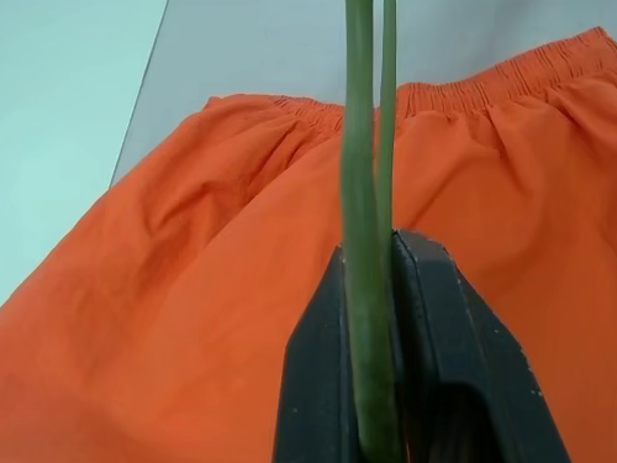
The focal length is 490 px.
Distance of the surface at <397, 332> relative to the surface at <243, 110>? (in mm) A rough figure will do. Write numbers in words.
Two hundred sixty-two millimetres
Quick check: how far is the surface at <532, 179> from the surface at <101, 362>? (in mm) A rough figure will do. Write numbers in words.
Two hundred forty-two millimetres
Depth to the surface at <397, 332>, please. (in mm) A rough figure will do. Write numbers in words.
Seventy-two millimetres
